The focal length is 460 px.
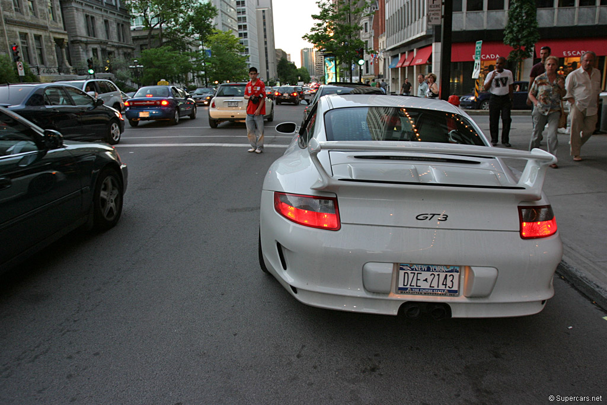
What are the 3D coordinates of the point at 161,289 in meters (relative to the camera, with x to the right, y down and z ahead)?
(-1.16, 0.71, 3.72)

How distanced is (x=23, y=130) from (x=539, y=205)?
4.33 metres

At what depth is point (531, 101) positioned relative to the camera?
8.41 meters

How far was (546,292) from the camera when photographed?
2.76 meters

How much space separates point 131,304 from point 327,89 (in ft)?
29.4

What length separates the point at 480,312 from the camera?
270 centimetres

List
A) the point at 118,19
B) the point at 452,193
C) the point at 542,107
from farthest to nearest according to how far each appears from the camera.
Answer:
the point at 118,19
the point at 542,107
the point at 452,193

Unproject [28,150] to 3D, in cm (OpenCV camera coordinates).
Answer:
(-245, -46, 405)

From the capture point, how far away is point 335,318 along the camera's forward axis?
328 cm

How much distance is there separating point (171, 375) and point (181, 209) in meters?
3.85

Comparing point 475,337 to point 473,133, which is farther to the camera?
point 473,133

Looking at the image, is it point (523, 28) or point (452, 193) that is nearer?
point (452, 193)

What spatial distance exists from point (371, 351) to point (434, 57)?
3434 centimetres

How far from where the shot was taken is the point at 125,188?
5.82m

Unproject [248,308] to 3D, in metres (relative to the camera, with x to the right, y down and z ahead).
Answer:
(-0.41, 0.79, 3.39)

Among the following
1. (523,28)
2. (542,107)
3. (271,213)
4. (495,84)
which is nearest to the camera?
(271,213)

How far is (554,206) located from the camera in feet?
19.0

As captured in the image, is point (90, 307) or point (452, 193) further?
point (90, 307)

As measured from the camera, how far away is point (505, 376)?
2.61 m

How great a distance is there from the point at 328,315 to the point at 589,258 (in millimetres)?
2585

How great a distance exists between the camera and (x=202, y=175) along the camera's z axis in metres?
8.44

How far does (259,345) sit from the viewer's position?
2.90 metres

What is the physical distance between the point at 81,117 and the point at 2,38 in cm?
4363
